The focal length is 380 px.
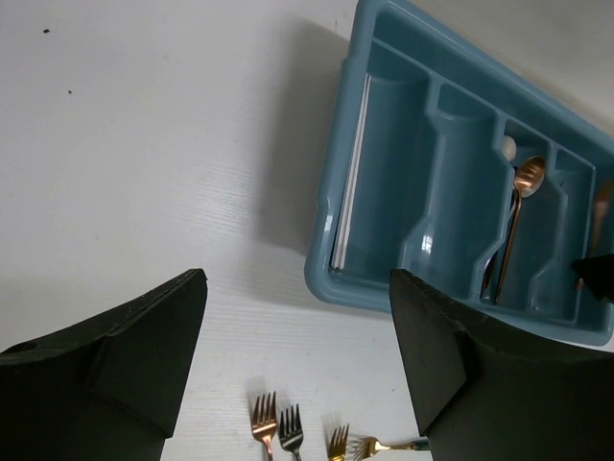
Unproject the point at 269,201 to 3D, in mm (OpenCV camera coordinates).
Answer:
(-43, -36, 394)

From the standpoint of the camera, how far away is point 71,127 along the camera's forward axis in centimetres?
31.3

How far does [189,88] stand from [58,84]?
10.7 centimetres

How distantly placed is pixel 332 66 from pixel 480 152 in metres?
0.22

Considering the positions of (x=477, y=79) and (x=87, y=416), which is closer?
(x=87, y=416)

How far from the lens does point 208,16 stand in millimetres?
366

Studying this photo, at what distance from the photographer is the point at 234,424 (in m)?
0.38

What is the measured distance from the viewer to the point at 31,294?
300mm

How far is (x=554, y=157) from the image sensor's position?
1.770 ft

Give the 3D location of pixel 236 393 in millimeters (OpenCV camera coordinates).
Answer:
(-74, 159, 378)

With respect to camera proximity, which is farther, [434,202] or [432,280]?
[432,280]

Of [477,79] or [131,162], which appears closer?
[131,162]

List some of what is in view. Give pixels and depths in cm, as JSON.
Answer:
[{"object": "teal tray", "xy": [325, 277], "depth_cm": 32.0}]

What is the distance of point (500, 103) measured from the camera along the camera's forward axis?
46.9 cm

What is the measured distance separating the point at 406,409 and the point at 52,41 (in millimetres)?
539

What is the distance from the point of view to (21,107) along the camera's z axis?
11.73 inches

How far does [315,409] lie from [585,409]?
411 mm

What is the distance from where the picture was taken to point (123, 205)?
0.33 m
